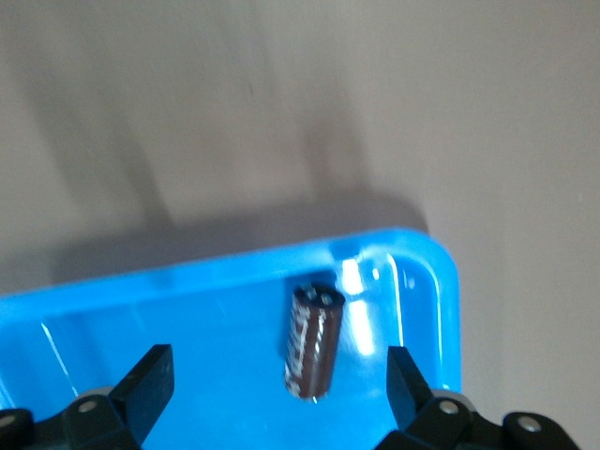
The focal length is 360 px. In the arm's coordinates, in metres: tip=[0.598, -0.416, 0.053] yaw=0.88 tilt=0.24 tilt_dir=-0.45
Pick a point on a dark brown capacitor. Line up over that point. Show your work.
Dark brown capacitor: at (317, 304)
Spot straight below the gripper: (279, 301)
Error right in the image ≈ 0.020 m
Error up in the image ≈ 0.012 m
Image right, in the arm's axes = (cos(yaw), sin(yaw)) = (cos(0.88), sin(0.88)) = (0.637, 0.771)
Image up, in the arm's axes = (-sin(yaw), cos(yaw)) = (-0.771, 0.637)
Move = error right · image right + error up · image up = 0.020 · (0.637, 0.771) + 0.012 · (-0.771, 0.637) = (0.003, 0.023) m
Goal = tip + move = (0.598, -0.416) + (0.003, 0.023) = (0.601, -0.393) m
Length of the move = √(0.003² + 0.023²) = 0.023 m
Lined up already (within 0.02 m)? 0.023 ≥ 0.02, so no
